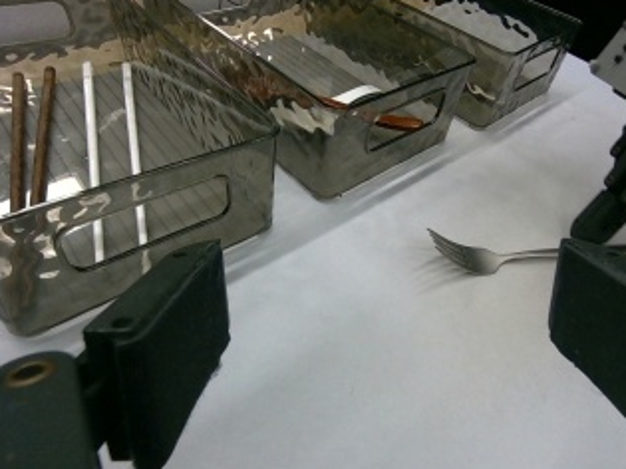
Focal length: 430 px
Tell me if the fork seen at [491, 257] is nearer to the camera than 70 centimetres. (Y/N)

Y

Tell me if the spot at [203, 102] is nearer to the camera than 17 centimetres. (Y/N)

N

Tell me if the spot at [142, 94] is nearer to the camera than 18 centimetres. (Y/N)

N

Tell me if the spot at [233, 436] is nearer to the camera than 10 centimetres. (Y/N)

N

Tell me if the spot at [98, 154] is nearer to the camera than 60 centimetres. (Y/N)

Y

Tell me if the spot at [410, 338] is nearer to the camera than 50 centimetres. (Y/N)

Y

